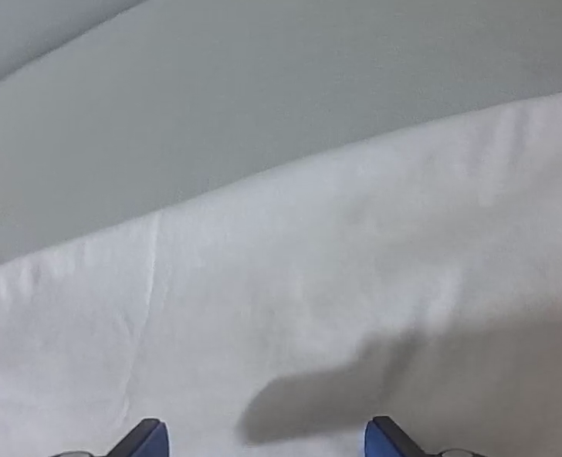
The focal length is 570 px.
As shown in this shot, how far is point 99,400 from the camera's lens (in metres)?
0.209

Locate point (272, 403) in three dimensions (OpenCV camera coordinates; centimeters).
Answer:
(-0.3, 5.5, 17.7)

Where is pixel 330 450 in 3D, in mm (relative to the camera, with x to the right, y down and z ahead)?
(15, 64, 157)

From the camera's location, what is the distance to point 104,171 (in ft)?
1.029

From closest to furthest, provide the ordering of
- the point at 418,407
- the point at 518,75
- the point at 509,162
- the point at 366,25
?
the point at 418,407 < the point at 509,162 < the point at 518,75 < the point at 366,25

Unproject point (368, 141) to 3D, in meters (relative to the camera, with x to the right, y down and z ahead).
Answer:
(0.036, -0.036, 0.232)

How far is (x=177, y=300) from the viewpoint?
0.741ft

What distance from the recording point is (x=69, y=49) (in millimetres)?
455

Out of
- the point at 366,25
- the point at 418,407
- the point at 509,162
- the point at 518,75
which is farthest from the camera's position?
the point at 366,25

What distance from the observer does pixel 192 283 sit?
0.228 metres

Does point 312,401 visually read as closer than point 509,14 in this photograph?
Yes

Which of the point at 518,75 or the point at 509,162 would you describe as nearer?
the point at 509,162

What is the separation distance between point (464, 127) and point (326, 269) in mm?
77

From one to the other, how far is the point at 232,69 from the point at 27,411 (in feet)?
0.686

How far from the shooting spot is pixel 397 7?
0.291 m

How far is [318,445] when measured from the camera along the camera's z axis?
6.30 inches

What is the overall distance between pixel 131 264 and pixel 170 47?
0.179 meters

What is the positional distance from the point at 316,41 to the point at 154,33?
0.484 ft

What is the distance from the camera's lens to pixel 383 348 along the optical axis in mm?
174

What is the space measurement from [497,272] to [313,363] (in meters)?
0.066

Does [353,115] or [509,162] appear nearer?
[509,162]

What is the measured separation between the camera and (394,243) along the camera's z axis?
197 mm

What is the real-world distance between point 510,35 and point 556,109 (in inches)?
2.43
